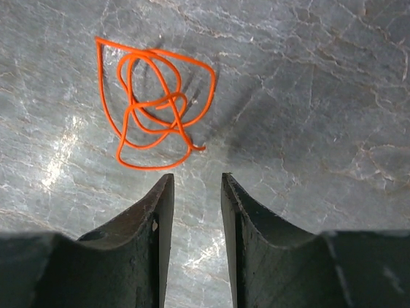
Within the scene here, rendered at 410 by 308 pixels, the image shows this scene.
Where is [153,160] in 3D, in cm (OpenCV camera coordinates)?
(-3.0, 0.4, 16.6)

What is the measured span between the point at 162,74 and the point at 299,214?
112 mm

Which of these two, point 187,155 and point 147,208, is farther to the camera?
point 187,155

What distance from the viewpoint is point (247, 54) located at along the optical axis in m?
0.126

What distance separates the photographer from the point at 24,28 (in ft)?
0.442

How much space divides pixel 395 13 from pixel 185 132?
10.4cm

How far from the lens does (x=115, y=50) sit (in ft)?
0.438

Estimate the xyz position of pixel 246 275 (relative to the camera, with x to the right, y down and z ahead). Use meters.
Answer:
(0.011, 0.032, 0.077)

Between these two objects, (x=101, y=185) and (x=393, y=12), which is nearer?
(x=393, y=12)

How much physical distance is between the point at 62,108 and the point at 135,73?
0.167 ft

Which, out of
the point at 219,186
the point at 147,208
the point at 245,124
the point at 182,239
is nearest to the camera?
the point at 147,208

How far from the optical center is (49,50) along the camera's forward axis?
139 mm

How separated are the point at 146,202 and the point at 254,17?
0.086 m

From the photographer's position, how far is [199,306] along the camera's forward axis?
24.2 cm

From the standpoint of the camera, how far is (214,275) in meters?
0.216

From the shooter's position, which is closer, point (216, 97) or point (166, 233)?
point (166, 233)

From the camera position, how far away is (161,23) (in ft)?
0.406

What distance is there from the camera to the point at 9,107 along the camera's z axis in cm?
16.1

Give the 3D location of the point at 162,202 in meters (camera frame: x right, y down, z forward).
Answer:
(-0.016, 0.018, 0.106)

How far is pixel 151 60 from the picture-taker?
0.418 ft

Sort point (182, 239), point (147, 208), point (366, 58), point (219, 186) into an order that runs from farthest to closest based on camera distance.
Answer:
point (182, 239), point (219, 186), point (366, 58), point (147, 208)

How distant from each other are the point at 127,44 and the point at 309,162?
0.354 ft

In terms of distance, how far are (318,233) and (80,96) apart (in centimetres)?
16.0
